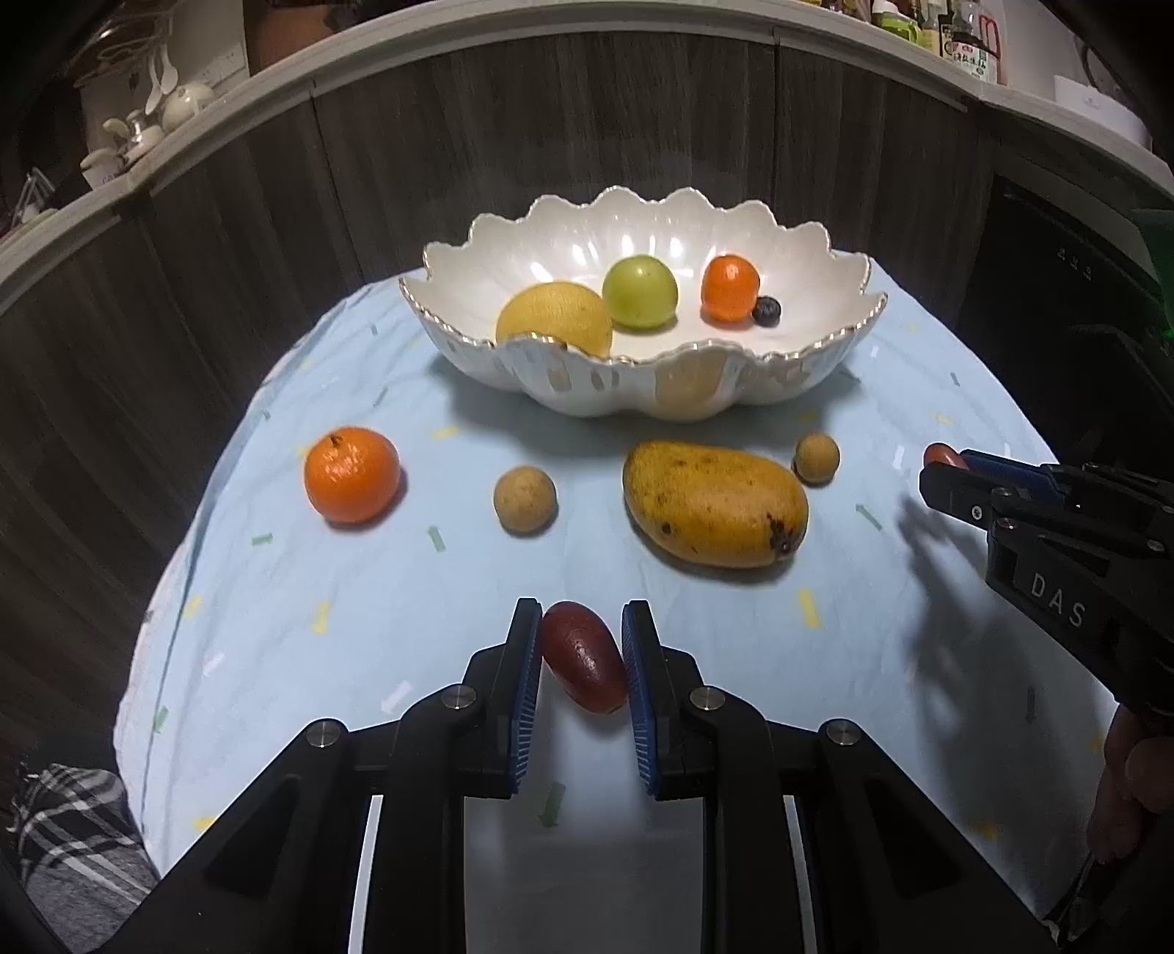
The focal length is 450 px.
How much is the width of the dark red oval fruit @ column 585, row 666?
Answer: Around 1.8 centimetres.
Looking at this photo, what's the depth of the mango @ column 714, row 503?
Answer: Around 14.7 centimetres.
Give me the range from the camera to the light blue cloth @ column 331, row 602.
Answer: Around 16.5 centimetres.
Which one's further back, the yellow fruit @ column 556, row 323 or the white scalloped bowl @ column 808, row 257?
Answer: The white scalloped bowl.
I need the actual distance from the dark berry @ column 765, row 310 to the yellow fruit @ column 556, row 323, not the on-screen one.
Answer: Around 15.0 centimetres.
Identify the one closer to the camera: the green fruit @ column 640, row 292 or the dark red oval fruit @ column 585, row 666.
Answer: The dark red oval fruit.
